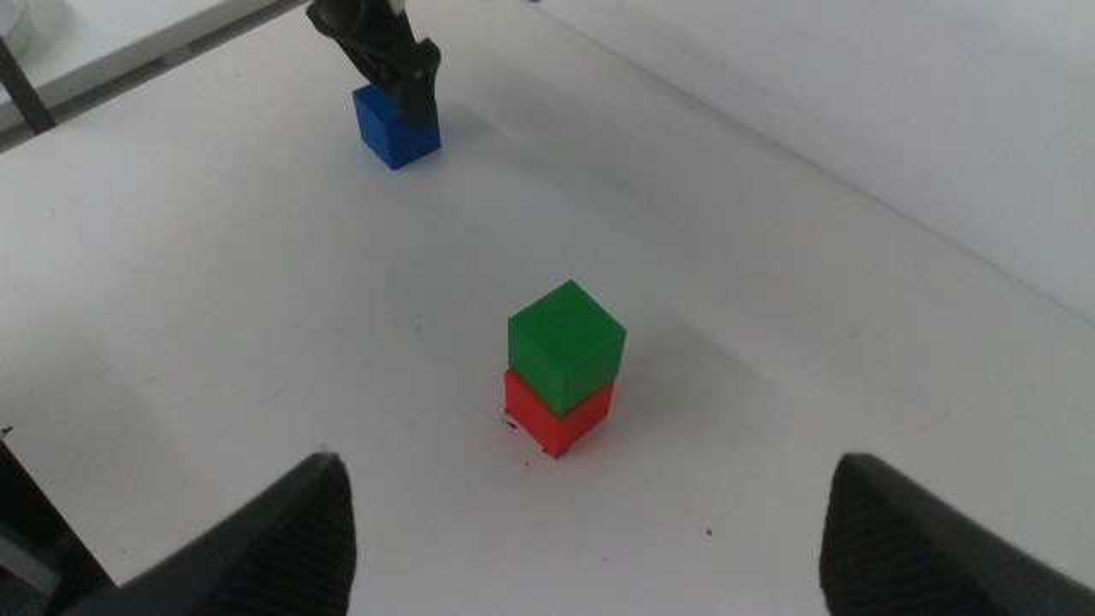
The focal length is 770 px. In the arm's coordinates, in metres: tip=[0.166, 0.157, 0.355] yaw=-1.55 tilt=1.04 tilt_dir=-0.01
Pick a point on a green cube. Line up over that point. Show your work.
Green cube: at (568, 336)
Spot straight below the gripper: below the picture
Gap right in the picture ≈ 0.017 m
Gap up in the picture ≈ 0.213 m
Picture right, in the arm's axes = (cos(yaw), sin(yaw)) = (cos(-1.55), sin(-1.55)) = (0.021, -1.000)
Picture up, in the arm's axes = (-sin(yaw), cos(yaw)) = (1.000, 0.021)
Move = gap right × picture right + gap up × picture up = 0.017 × (0.021, -1.000) + 0.213 × (1.000, 0.021) = (0.213, -0.013) m
Target = tip + move = (0.166, 0.157) + (0.213, -0.013) = (0.379, 0.144) m
Length of the move = √(0.213² + (-0.013)²) = 0.213 m
Lined up to begin with (within 0.02 m)? 0.213 ≥ 0.02, so no
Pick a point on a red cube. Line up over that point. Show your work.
Red cube: at (562, 420)
Spot straight below the gripper: below the picture
Gap right in the picture ≈ 0.017 m
Gap up in the picture ≈ 0.195 m
Picture right, in the arm's axes = (cos(yaw), sin(yaw)) = (cos(-1.55), sin(-1.55)) = (0.021, -1.000)
Picture up, in the arm's axes = (-sin(yaw), cos(yaw)) = (1.000, 0.021)
Move = gap right × picture right + gap up × picture up = 0.017 × (0.021, -1.000) + 0.195 × (1.000, 0.021) = (0.195, -0.013) m
Target = tip + move = (0.166, 0.157) + (0.195, -0.013) = (0.361, 0.144) m
Length of the move = √(0.195² + (-0.013)²) = 0.195 m
Lined up to begin with (within 0.02 m)? 0.195 ≥ 0.02, so no
